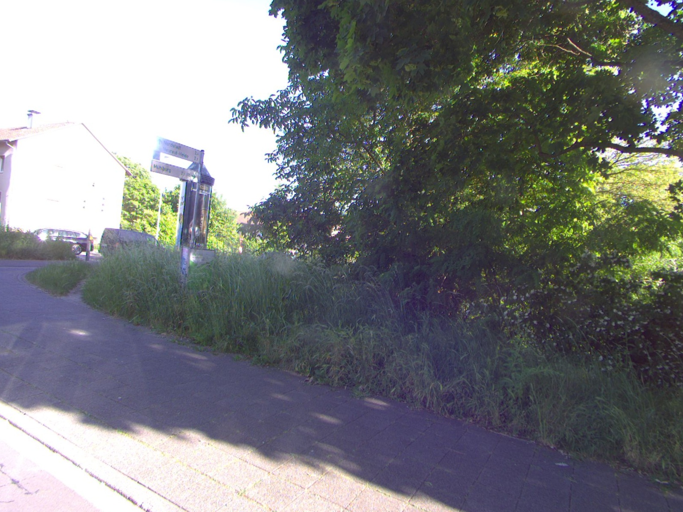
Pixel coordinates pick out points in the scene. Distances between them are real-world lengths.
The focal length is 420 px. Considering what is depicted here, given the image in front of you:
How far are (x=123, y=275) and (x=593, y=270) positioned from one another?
790 cm

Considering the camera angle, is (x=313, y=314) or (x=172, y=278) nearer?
(x=313, y=314)

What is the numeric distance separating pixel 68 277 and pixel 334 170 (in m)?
6.75

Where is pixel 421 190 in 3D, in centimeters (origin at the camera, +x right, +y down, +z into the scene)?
(144, -113, 762)

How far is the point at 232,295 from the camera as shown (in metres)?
6.54

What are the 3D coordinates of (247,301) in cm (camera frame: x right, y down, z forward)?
(-149, 69, 663)

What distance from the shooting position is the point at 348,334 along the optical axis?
620cm

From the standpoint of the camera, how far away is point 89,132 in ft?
120

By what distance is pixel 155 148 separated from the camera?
720cm

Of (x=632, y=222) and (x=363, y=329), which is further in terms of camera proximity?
(x=632, y=222)

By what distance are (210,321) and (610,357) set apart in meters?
6.17

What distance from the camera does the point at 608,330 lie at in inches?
235

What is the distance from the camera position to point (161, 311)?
677 cm

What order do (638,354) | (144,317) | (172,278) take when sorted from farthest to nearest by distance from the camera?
(172,278)
(144,317)
(638,354)

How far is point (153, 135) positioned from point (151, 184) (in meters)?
73.5

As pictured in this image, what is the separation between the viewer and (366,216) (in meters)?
9.34

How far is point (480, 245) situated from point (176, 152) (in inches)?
220

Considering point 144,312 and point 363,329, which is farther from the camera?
point 144,312

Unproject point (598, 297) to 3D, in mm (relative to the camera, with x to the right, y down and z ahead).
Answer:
(3917, 613, 6490)

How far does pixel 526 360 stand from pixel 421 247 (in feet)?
10.7

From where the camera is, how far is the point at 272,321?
637 centimetres

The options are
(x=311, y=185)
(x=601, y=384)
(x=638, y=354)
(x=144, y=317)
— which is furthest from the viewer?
(x=311, y=185)

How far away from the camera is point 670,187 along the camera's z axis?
22.6 ft
